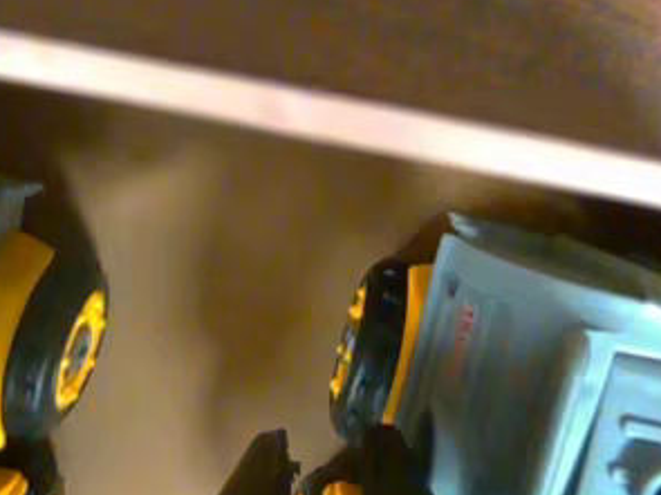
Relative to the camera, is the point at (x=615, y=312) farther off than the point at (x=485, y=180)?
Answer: no
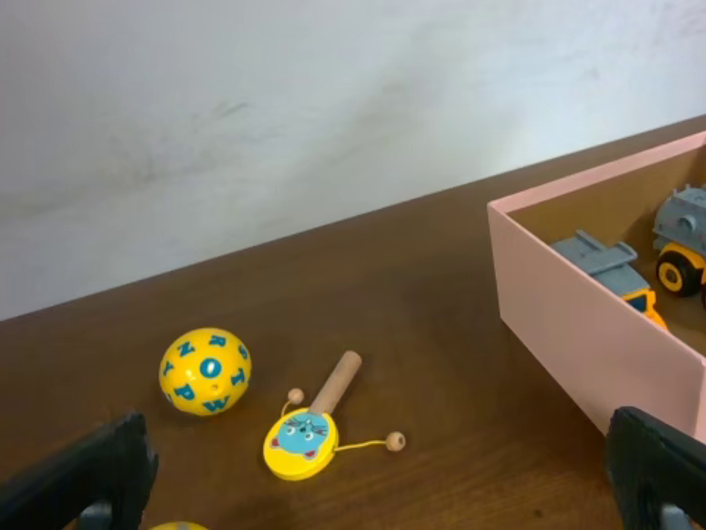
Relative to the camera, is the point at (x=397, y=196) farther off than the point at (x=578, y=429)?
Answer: yes
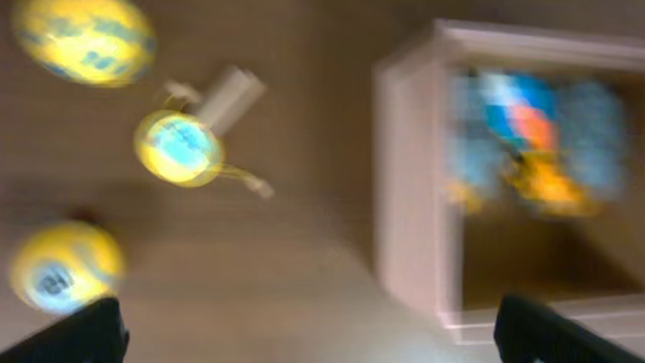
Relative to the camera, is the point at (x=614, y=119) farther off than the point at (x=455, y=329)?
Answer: yes
